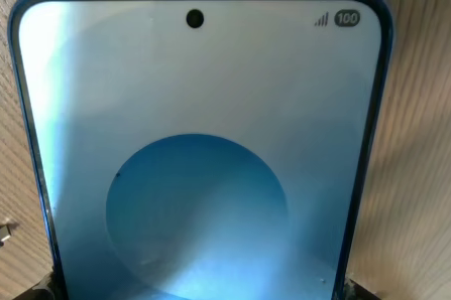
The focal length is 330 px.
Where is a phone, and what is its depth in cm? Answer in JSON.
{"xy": [200, 101], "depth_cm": 7.0}
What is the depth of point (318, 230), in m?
0.081
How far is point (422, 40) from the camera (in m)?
0.160
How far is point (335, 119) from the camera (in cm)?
7.1
